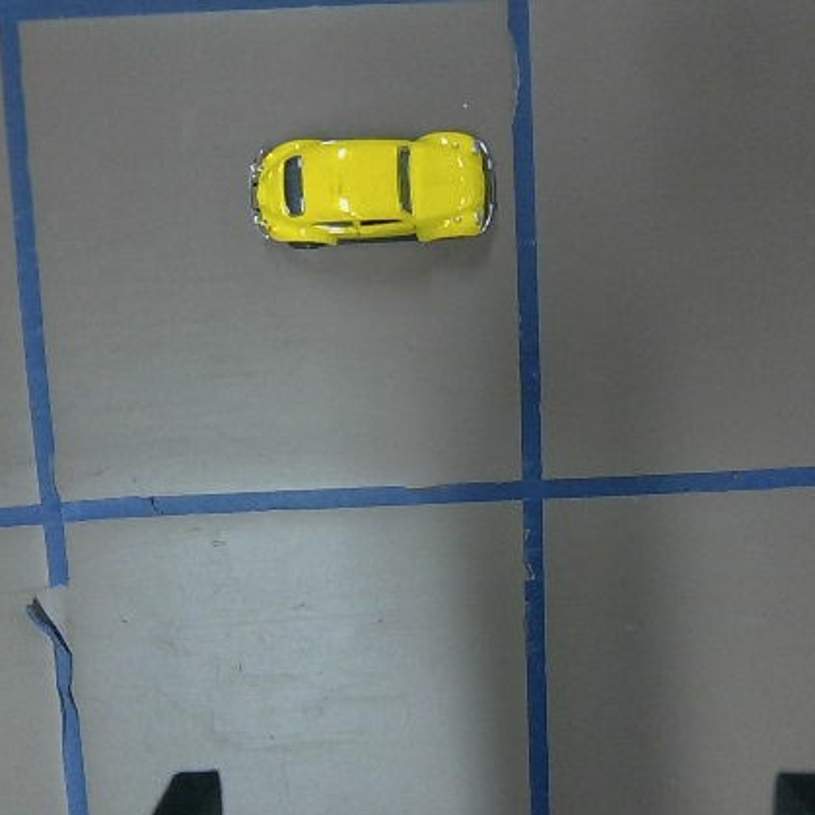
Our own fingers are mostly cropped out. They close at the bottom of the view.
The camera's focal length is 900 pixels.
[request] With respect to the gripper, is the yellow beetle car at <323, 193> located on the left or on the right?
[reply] Left, judging by the image.
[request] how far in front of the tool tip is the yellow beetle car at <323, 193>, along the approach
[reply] About 26.5 centimeters along the axis.
